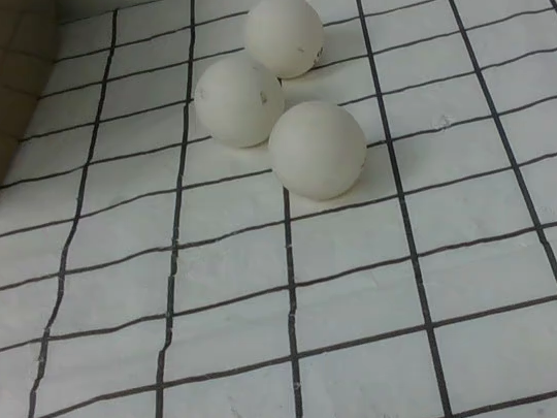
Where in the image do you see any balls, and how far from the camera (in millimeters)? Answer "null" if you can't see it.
(319, 150), 378 millimeters
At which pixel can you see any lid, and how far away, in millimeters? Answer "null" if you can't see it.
null
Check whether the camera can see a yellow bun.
No
